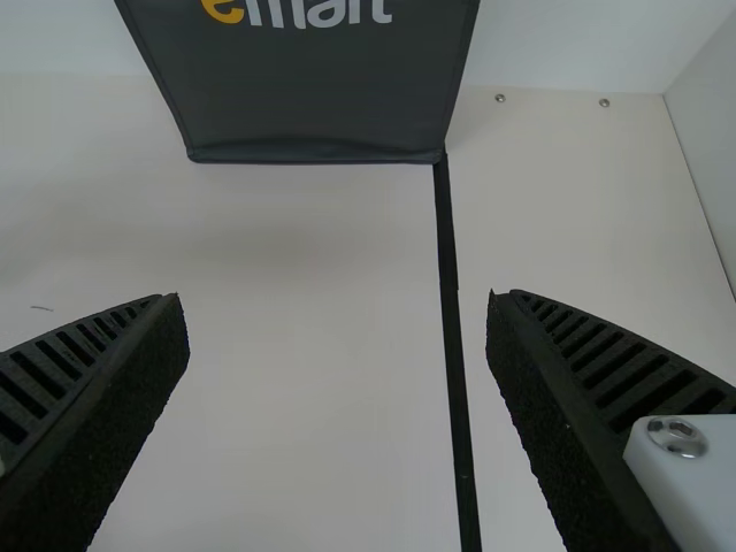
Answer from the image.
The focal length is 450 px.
Operator: How much distance separates the camera from the spot at column 292, row 363?
1) 96 millimetres
2) 430 millimetres
3) 261 millimetres
4) 159 millimetres
Robot: 2)
Operator: Now determine: the spot at column 669, row 437 or the spot at column 251, row 508, which is farther from the camera?
1) the spot at column 251, row 508
2) the spot at column 669, row 437
Robot: 1)
Operator: Find the distance between the spot at column 569, row 143 and the camera.
1) 563 millimetres
2) 279 millimetres
Robot: 1)
